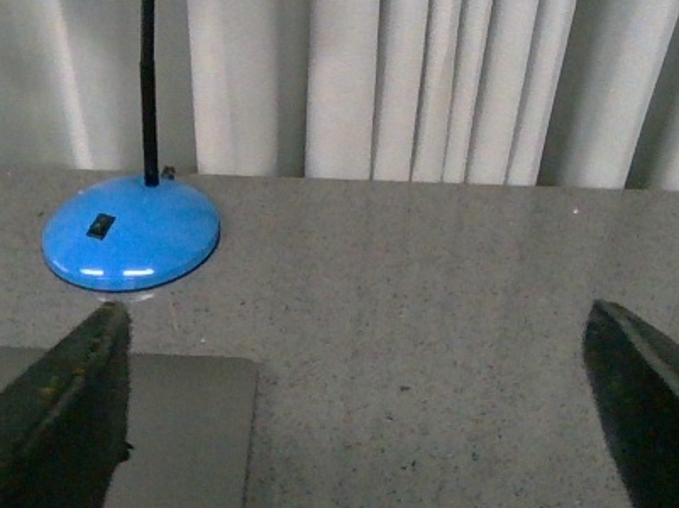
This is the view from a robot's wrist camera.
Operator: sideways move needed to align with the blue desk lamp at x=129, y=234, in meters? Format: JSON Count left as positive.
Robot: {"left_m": 0.130}
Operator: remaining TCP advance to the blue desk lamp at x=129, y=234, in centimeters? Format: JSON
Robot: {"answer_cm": 34.0}
